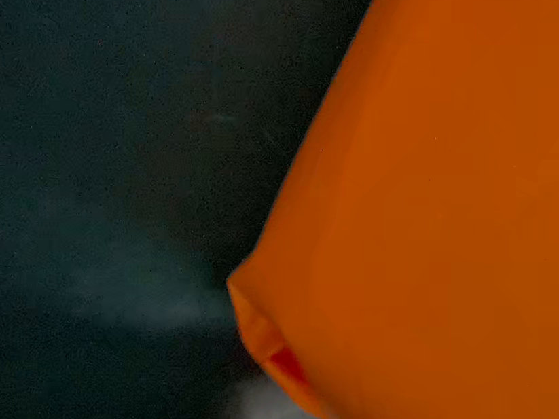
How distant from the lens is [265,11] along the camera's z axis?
0.272ft

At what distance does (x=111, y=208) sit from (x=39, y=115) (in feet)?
0.046

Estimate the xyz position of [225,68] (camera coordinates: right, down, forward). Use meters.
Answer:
(-0.008, -0.021, 0.081)

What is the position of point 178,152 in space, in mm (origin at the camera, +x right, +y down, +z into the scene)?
(-15, -8, 79)

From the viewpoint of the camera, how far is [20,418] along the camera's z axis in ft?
0.235

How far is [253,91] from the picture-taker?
8.4 cm

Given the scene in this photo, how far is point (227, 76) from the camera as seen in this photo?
0.081 metres

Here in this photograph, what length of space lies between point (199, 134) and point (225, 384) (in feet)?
0.143

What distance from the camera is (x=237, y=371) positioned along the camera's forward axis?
0.297 feet

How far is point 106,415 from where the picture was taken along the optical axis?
0.256ft

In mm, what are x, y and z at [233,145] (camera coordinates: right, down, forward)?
(-7, -10, 83)

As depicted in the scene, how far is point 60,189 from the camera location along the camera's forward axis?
70 millimetres

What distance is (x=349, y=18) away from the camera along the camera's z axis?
0.304ft

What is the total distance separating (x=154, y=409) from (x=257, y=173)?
43mm

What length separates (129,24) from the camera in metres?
0.072
